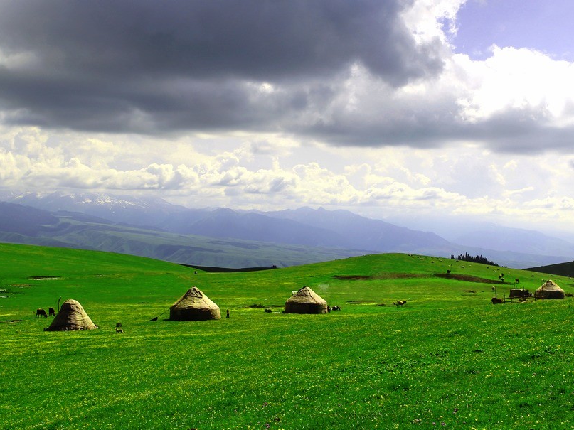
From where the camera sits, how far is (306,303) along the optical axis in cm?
6754

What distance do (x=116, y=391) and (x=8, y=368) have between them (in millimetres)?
13197

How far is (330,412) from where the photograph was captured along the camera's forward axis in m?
18.5

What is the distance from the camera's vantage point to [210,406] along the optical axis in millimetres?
21647

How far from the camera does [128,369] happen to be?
31454 mm

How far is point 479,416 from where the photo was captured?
15.6 metres

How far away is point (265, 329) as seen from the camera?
47335mm

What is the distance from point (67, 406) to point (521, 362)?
2410 cm

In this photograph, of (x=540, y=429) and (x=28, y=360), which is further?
(x=28, y=360)

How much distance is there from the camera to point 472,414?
52.1ft

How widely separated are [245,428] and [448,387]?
9.33m

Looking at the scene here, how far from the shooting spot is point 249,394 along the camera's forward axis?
2265cm

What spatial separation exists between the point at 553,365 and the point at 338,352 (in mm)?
14533

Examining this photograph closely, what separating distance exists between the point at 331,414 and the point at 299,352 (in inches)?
544

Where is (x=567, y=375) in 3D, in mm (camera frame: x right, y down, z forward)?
(12316, 7072, 17937)

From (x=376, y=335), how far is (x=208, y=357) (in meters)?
13.6

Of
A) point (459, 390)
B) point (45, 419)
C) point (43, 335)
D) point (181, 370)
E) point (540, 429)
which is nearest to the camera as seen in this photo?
point (540, 429)

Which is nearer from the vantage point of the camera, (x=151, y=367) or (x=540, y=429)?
(x=540, y=429)

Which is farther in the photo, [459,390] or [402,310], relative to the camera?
[402,310]

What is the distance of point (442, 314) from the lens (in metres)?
42.8

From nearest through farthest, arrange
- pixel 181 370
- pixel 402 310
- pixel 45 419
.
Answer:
pixel 45 419
pixel 181 370
pixel 402 310

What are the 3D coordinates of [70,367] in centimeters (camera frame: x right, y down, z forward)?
(-1622, 1149, 3327)

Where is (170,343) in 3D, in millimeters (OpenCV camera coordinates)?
(-10973, 12267, 41344)
